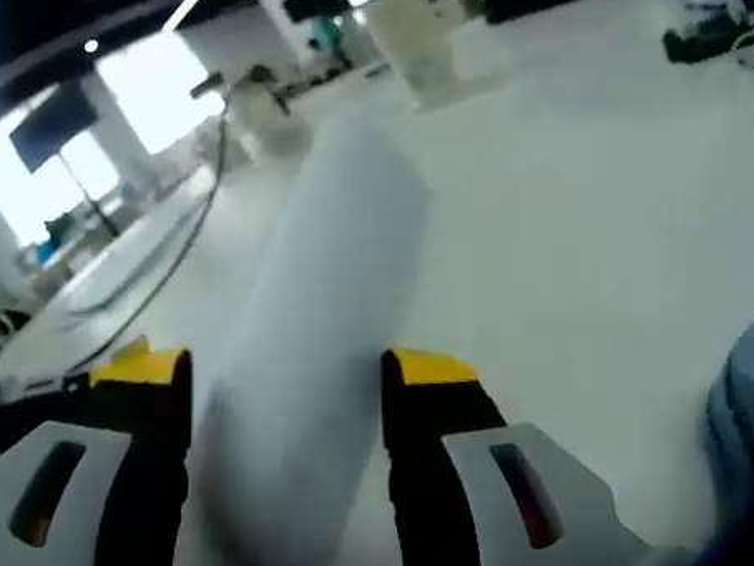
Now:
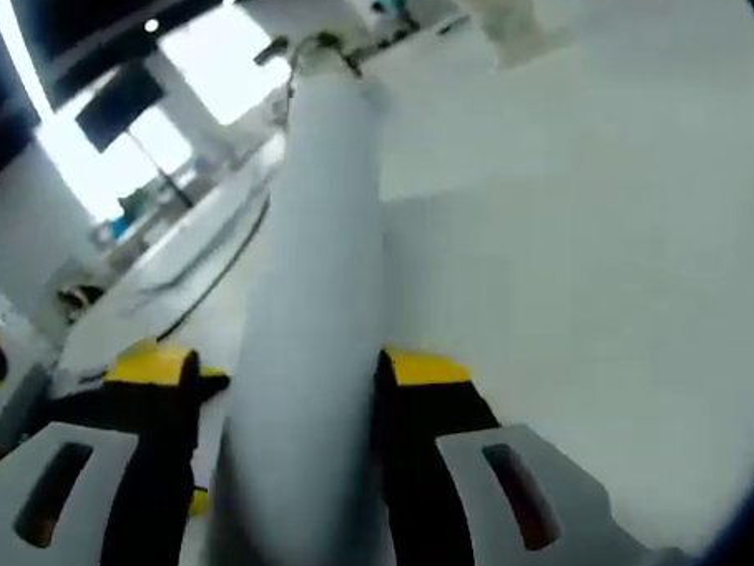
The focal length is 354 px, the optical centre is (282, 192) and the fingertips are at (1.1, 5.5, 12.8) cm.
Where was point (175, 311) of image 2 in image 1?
[105, 332]
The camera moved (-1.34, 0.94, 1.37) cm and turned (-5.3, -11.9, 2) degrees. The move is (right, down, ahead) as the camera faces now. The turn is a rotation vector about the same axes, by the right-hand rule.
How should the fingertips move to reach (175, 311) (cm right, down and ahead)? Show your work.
Same point in image 1: (105, 332)
Lens distortion: too large to triangulate
Depth by eye ≈ 35.3 cm
Right of the camera ≈ -11.6 cm
Down from the camera ≈ 12.9 cm
Offset = (right, down, depth) − fingertips = (-11.6, 12.9, 35.3) − (1.1, 5.5, 12.8) = (-12.7, 7.4, 22.5) cm
If I closed now, would that point be between the fingertips? no
